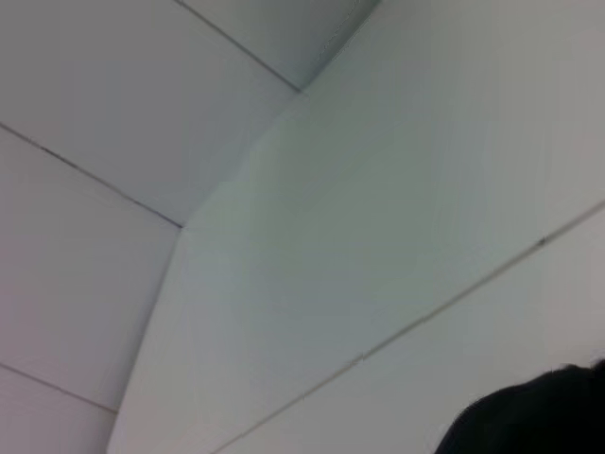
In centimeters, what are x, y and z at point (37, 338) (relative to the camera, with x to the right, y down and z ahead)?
(-41.9, 16.9, 89.5)

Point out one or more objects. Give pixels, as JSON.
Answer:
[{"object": "black shirt", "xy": [534, 420]}]

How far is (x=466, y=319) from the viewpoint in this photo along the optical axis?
357 millimetres

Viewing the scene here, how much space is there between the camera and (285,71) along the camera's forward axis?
910mm

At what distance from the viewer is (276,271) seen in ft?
2.140

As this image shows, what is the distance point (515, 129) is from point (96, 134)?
2.649ft

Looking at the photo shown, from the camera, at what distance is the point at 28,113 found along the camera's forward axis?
3.280 feet

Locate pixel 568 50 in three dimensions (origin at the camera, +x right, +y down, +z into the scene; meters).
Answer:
(0.184, -0.126, 0.408)

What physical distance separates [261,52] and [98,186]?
432 millimetres

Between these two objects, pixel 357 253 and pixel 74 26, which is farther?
pixel 74 26

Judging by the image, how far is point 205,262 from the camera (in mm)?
917

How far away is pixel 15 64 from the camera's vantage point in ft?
3.065

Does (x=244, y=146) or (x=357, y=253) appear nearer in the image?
(x=357, y=253)

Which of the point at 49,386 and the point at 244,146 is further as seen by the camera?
the point at 244,146

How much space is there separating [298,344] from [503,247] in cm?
22.6

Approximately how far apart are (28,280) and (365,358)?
0.705 metres

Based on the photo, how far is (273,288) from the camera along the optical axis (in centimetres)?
63.3

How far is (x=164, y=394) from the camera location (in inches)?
29.63
